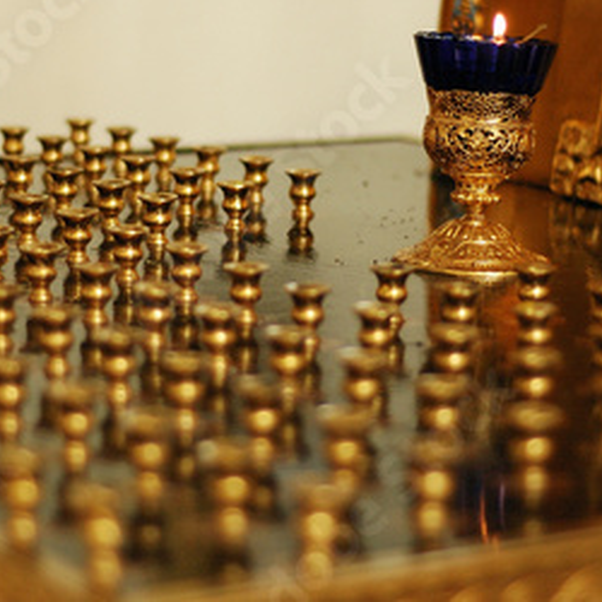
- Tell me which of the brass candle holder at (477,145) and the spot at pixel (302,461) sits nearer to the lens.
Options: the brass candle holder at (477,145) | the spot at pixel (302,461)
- the spot at pixel (302,461)
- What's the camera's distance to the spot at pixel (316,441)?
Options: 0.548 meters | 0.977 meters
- 0.977 meters
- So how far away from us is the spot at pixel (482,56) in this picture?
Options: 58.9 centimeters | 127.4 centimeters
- 127.4 centimeters
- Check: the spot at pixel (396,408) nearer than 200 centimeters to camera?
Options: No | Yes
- Yes
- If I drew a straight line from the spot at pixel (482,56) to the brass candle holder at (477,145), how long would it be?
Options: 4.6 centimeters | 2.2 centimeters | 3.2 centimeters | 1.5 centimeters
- 4.6 centimeters
